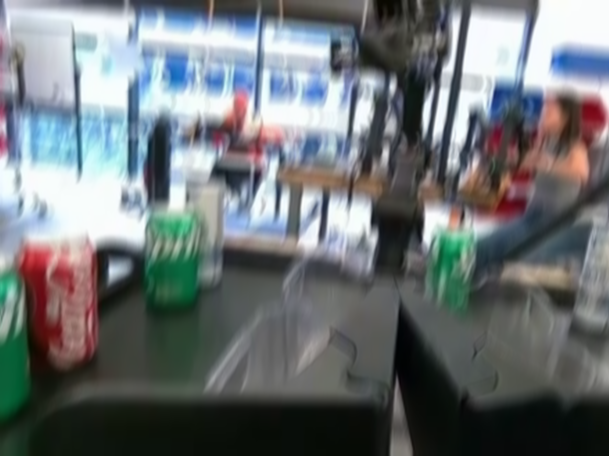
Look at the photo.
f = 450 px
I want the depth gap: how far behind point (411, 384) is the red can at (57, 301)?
around 37.6 cm
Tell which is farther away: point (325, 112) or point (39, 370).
point (325, 112)
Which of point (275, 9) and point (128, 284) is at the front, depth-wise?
point (128, 284)
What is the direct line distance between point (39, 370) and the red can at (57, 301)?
around 7.8 cm
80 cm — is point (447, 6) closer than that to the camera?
yes
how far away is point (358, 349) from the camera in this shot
around 6.9 cm
